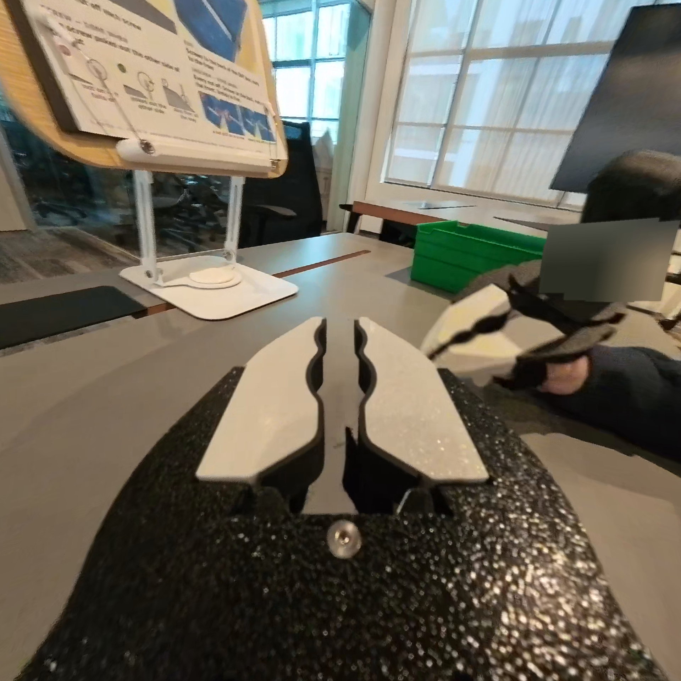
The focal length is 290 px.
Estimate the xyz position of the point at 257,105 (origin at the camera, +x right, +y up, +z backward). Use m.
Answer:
(-0.119, 0.336, -0.409)

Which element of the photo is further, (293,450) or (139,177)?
(139,177)

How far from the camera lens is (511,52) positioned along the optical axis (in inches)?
118.33

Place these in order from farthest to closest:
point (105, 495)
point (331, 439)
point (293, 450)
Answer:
point (331, 439)
point (105, 495)
point (293, 450)

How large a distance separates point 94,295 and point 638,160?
50.6cm

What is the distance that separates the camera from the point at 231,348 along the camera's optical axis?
29.6 cm

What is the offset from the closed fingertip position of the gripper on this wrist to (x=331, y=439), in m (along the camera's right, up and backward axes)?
(-0.007, -0.083, -0.068)

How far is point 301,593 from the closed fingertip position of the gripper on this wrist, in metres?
0.111

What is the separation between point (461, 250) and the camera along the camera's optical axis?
0.487m

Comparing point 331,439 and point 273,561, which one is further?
point 331,439

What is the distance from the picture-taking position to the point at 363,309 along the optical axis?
0.424m

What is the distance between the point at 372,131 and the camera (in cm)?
389.8

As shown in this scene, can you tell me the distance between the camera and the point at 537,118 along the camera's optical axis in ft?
10.085

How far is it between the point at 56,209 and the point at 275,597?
4.189 m

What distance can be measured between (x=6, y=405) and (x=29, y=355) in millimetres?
66

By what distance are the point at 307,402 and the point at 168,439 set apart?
0.036 meters

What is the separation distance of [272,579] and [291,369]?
0.188ft

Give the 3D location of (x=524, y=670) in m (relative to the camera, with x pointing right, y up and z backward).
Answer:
(0.024, -0.043, -0.037)

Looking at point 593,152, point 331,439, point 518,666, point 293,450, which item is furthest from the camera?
point 593,152

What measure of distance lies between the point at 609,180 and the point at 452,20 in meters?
4.698

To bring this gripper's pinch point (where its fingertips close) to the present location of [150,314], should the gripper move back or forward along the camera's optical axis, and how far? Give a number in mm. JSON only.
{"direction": "forward", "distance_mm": 203}

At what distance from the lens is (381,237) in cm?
100.8

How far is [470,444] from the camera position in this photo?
0.232 ft

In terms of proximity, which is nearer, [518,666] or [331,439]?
[518,666]

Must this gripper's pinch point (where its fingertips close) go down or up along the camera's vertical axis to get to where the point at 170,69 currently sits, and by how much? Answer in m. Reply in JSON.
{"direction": "up", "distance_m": 0.274}

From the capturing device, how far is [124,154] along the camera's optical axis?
0.862ft

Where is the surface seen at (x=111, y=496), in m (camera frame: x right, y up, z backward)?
(-0.128, -0.087, -0.160)
